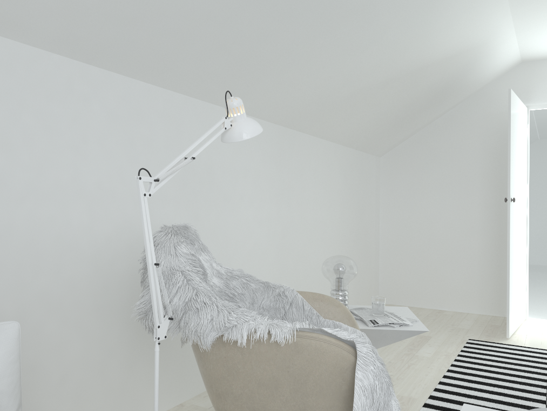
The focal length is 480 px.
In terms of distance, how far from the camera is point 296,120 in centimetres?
346

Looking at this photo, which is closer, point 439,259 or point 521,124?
point 521,124

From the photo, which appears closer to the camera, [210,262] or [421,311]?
[210,262]

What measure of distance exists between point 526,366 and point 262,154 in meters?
2.25

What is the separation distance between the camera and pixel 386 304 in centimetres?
525

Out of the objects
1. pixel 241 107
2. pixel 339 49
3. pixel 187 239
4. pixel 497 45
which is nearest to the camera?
pixel 241 107

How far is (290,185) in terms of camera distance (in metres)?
3.55

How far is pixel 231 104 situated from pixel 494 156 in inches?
159

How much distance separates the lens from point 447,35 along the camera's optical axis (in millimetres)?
3372

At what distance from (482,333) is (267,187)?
7.53 ft

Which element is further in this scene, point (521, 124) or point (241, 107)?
point (521, 124)

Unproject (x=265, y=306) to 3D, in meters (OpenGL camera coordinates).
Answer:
(-0.03, -0.41, -1.94)

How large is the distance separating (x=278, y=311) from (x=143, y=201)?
95 cm

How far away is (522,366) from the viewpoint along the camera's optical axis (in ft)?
10.4

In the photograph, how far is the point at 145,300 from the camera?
4.99 feet

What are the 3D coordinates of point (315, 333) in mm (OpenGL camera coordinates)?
(118, -363, -1360)

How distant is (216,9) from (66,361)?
62.7 inches

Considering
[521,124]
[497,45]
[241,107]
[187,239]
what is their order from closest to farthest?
[241,107] < [187,239] < [497,45] < [521,124]

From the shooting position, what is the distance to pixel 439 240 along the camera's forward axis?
16.5ft

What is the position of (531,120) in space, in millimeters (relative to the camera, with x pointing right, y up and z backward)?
(3998, 1320, -7429)

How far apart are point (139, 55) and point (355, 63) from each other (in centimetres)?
151

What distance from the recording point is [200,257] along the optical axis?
1827mm

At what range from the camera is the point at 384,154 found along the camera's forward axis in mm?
5334
